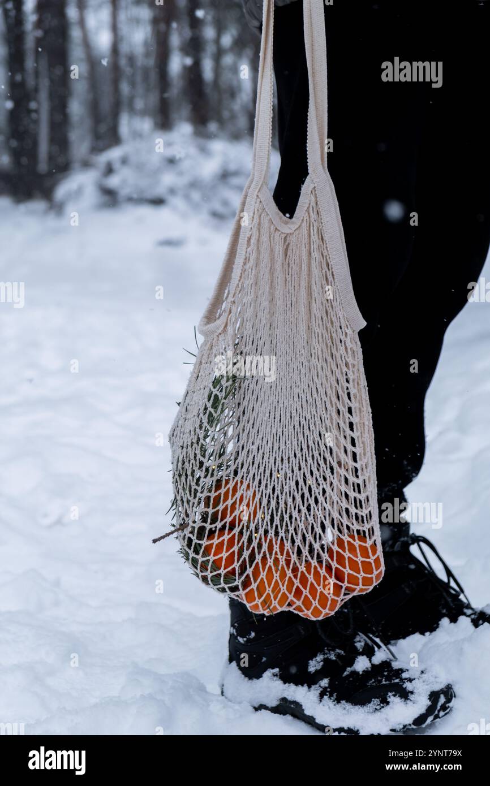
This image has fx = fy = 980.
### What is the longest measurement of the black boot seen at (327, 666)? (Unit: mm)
270 millimeters

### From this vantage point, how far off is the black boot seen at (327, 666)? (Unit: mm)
1126 millimeters

